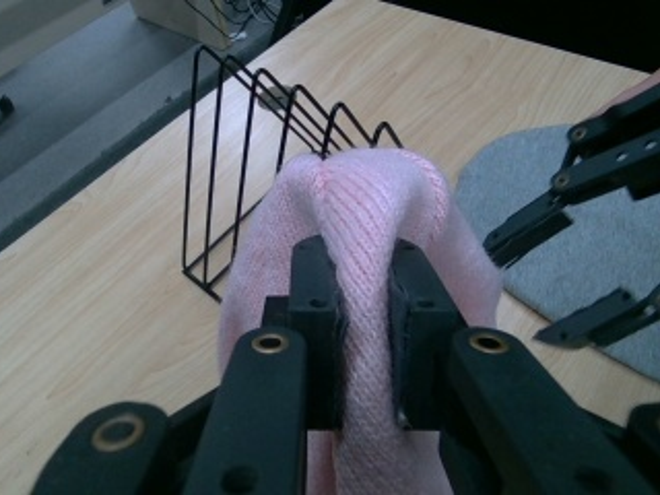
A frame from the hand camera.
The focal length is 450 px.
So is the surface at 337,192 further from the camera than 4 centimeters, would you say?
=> yes
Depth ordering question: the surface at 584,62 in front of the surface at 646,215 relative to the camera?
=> no
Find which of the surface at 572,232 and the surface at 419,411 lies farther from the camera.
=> surface at 572,232
